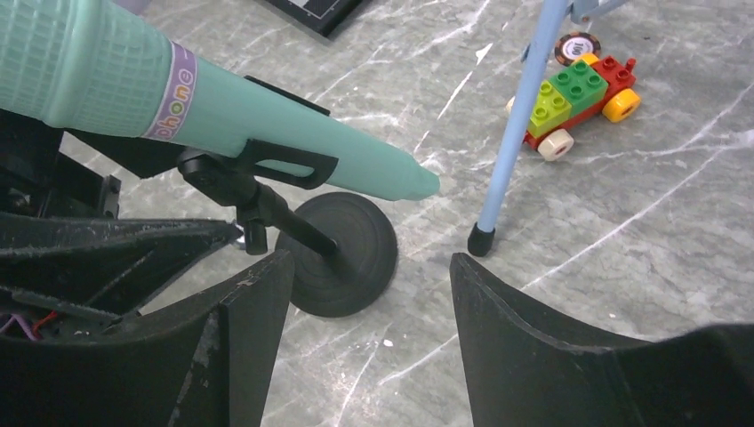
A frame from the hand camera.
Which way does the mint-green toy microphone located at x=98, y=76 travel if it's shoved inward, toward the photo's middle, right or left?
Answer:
Right.
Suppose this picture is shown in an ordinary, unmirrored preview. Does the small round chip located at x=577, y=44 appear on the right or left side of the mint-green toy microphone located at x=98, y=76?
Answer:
Right.
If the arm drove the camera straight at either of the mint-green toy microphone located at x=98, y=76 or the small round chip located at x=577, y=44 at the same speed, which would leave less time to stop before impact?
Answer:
The mint-green toy microphone.
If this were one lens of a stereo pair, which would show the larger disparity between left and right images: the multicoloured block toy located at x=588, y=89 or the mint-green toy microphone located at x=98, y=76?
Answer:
The mint-green toy microphone.
